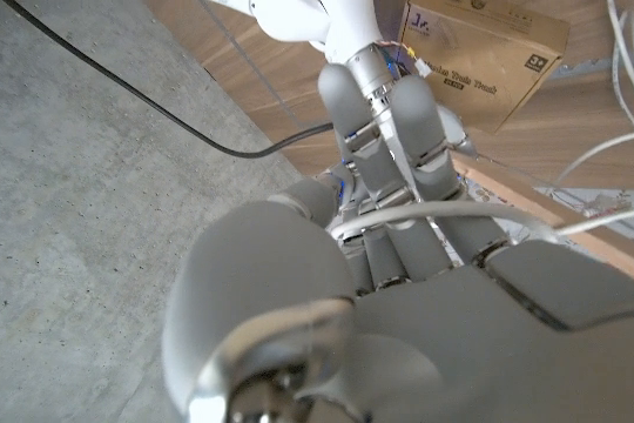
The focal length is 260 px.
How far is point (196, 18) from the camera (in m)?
0.62
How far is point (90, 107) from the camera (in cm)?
68.9
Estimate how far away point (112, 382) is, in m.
0.75
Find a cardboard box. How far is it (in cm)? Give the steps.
Location: (489, 45)
Edges: (400, 35), (542, 82)
Size in pixels = √((542 - 400)² + (82 - 35)²) = 150 px
True size ≈ 20.3 cm
Distance = focal length × true size / size in pixels = 260 × 20.3 / 150 = 35.2 cm
